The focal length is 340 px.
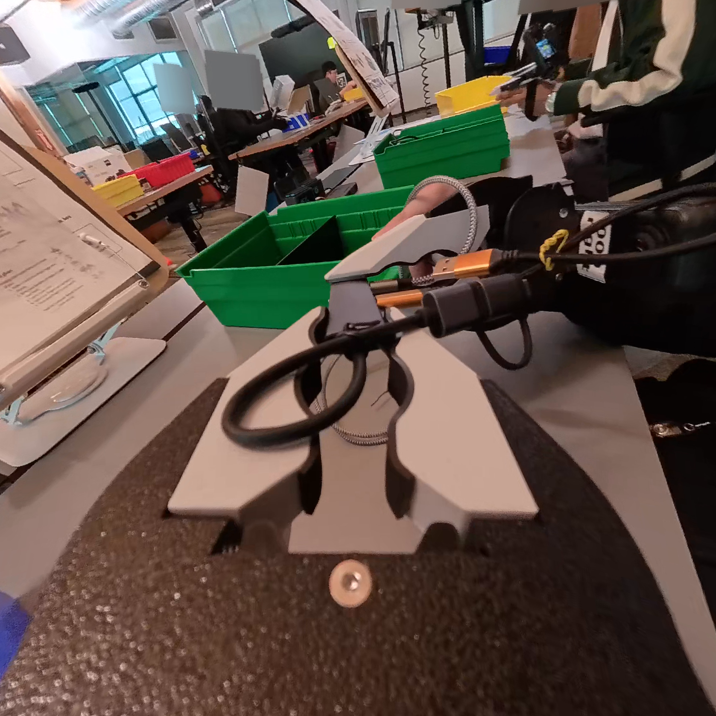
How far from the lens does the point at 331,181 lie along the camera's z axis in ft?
3.646

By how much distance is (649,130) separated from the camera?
852mm

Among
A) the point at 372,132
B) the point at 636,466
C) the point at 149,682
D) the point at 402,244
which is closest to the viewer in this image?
the point at 149,682

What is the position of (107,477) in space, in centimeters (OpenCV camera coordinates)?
(-25.2, 11.7, 34.4)

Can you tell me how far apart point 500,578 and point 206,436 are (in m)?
0.063

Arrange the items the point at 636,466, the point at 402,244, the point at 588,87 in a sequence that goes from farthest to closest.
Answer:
the point at 588,87
the point at 636,466
the point at 402,244

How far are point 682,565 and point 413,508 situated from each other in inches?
8.08

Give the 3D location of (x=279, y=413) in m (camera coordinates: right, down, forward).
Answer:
(-0.020, 0.013, 0.084)

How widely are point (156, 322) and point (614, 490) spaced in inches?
26.14

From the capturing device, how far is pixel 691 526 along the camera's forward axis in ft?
0.754

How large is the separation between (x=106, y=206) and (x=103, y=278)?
122 millimetres

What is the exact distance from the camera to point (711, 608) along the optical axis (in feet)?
0.656

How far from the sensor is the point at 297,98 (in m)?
3.198

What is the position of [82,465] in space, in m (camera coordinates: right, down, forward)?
(-0.297, 0.112, 0.367)

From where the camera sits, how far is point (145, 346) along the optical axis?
1.745 ft

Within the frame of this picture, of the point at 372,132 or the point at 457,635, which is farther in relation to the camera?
the point at 372,132

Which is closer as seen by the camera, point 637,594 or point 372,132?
point 637,594

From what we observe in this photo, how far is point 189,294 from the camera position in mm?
665

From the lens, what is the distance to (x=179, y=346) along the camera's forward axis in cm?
51.1

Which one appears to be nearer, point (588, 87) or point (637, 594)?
point (637, 594)

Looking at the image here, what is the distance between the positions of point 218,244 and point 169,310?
20.1cm

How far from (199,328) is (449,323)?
0.511 metres

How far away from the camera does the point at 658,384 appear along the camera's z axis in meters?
0.335
